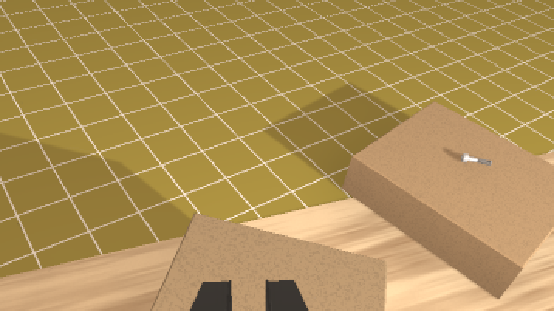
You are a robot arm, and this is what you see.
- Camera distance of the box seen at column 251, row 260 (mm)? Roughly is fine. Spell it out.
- one hundred ninety-one millimetres
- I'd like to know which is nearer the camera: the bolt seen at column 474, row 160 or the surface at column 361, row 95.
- the bolt seen at column 474, row 160
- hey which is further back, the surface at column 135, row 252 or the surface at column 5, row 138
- the surface at column 5, row 138
